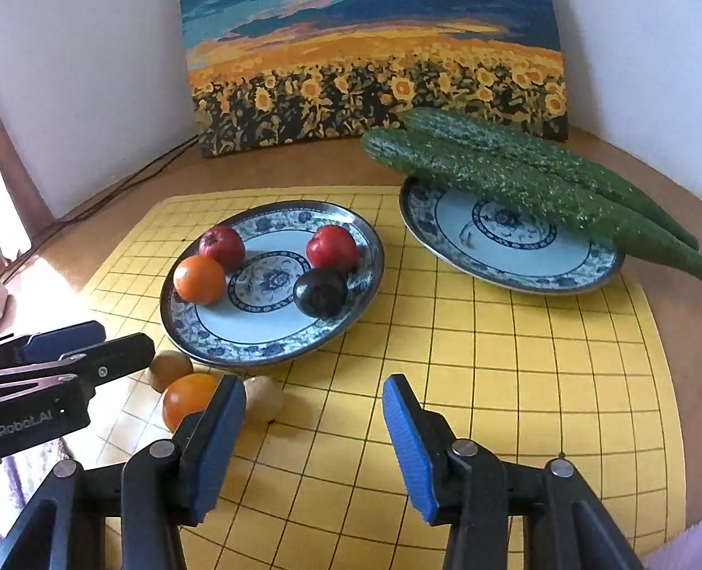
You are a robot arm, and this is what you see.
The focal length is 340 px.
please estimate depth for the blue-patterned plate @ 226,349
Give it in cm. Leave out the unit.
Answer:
18
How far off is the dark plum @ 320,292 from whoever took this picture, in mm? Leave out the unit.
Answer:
176
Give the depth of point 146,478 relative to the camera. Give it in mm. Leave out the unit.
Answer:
56
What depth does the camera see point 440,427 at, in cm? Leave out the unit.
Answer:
9
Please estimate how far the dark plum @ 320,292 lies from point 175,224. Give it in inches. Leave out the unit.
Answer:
8
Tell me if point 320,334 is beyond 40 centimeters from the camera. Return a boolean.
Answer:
false
